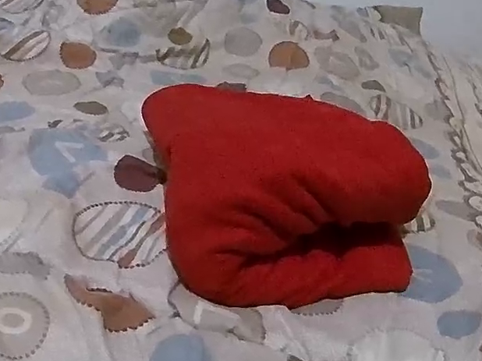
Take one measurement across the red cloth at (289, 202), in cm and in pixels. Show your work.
Physical size: about 17.5 cm
Edges: (165, 190), (415, 216)
Apparent size = sqrt((415 - 165)^2 + (216 - 190)^2) = 251 px
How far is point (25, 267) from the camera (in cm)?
38.5
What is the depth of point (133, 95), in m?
0.67
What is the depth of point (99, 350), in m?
0.33
